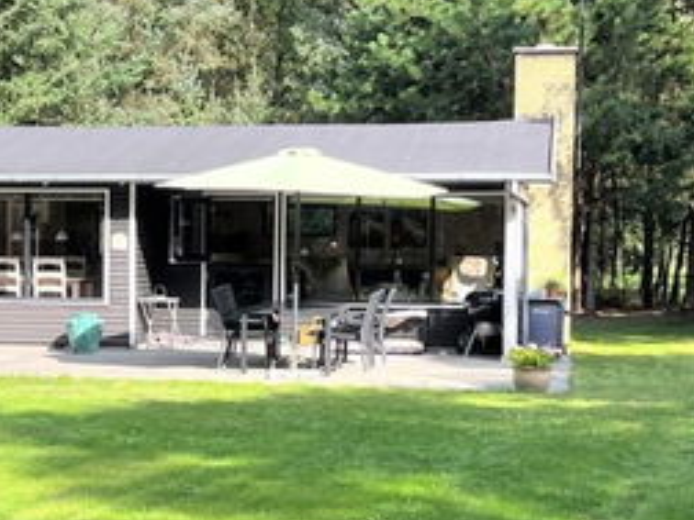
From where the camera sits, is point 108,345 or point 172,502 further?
point 108,345

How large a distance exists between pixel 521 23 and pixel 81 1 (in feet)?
36.4

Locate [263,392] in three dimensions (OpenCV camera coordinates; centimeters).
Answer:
(-76, 119, 1326)

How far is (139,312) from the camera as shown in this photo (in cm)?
1849

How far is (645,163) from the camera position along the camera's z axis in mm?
31373

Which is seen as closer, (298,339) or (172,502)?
(172,502)

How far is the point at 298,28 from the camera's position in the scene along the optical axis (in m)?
34.8

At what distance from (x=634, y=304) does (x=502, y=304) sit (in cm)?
2093

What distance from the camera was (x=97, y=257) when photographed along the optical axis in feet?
60.9

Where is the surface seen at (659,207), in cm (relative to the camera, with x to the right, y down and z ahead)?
(654, -111, 3274)

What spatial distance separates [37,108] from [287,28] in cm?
926

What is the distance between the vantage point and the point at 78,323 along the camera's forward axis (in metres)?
17.7

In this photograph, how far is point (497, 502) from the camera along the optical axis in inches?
312

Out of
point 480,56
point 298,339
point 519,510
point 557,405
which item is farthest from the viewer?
point 480,56

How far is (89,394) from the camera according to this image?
1301 cm

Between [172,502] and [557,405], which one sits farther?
[557,405]

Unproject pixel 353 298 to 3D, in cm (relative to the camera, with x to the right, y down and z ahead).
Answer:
(7, 52, 2019)

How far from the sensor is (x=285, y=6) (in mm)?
40537

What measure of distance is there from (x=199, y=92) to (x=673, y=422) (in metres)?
27.8

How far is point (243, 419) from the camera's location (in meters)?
11.3

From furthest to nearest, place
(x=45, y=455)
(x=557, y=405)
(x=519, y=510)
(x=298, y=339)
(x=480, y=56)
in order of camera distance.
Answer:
(x=480, y=56)
(x=298, y=339)
(x=557, y=405)
(x=45, y=455)
(x=519, y=510)

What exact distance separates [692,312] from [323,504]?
85.1 ft

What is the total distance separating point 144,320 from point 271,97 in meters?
23.0
